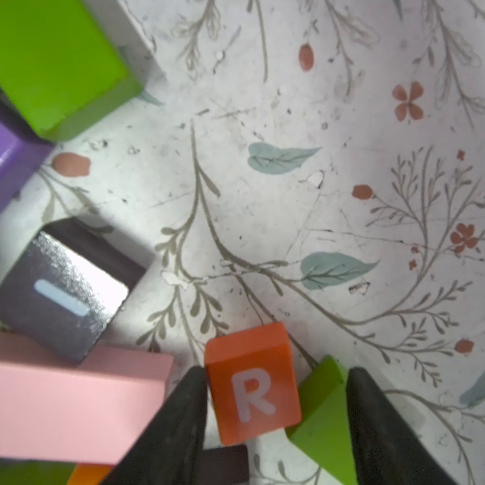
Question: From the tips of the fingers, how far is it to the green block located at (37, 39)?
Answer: 11.5 cm

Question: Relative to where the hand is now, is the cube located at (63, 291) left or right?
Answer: Left

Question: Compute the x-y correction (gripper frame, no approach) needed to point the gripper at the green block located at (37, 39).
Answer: Left 6.3 cm; up 9.4 cm

